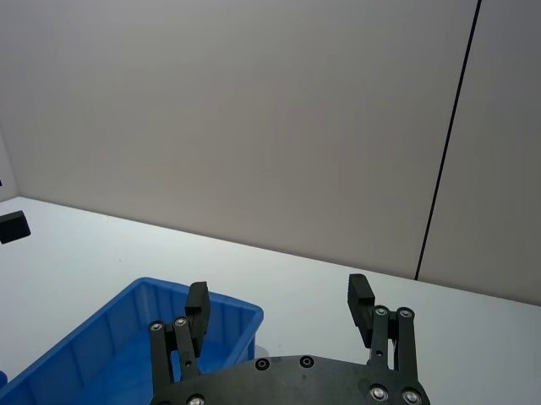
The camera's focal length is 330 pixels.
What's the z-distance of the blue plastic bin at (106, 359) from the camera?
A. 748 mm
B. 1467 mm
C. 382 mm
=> C. 382 mm
